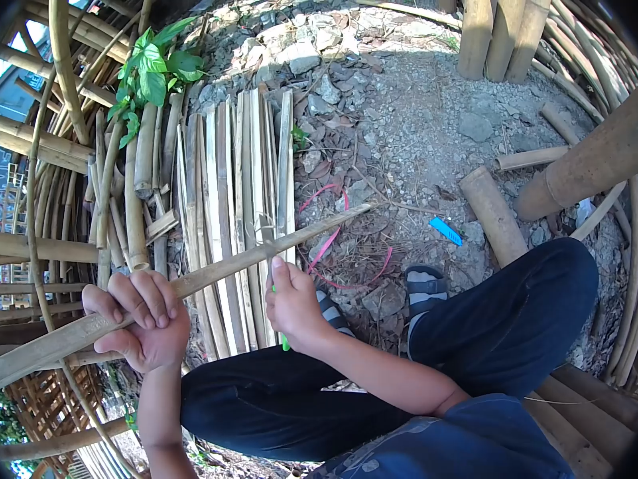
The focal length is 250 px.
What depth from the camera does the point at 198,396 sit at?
0.248 metres

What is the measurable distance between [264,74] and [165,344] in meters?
0.942

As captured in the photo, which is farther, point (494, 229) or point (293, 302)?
point (494, 229)

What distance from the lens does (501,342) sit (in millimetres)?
245

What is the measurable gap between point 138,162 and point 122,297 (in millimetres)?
810

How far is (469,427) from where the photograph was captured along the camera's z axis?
163 mm

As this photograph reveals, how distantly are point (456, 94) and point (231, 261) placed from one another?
0.778 meters

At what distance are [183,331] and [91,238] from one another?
3.418 feet

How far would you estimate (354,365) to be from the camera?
27.3 cm

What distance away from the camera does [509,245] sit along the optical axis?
43.5 cm

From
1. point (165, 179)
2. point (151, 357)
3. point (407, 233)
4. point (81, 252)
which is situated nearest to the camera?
point (151, 357)

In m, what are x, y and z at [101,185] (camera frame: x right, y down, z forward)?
(-0.893, -0.233, 0.696)

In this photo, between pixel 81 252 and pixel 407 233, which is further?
pixel 81 252

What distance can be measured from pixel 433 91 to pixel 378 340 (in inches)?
29.51

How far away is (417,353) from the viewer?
0.486 meters

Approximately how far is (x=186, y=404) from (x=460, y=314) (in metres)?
0.455

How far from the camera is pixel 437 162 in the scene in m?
0.592

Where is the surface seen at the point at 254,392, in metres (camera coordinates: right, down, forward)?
(-0.093, 0.224, 0.302)

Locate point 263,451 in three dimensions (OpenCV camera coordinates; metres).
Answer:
(-0.084, 0.330, 0.269)

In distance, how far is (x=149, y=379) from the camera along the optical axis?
0.194 meters

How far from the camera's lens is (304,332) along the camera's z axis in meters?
0.262

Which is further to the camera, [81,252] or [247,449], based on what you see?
[81,252]

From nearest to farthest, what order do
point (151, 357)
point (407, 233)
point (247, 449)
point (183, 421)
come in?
1. point (151, 357)
2. point (183, 421)
3. point (247, 449)
4. point (407, 233)
